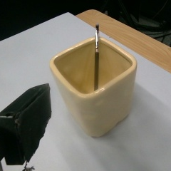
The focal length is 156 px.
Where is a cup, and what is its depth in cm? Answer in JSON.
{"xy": [97, 103], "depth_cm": 15.8}
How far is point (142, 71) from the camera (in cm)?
31.3
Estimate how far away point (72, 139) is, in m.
0.235
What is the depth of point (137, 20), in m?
1.459
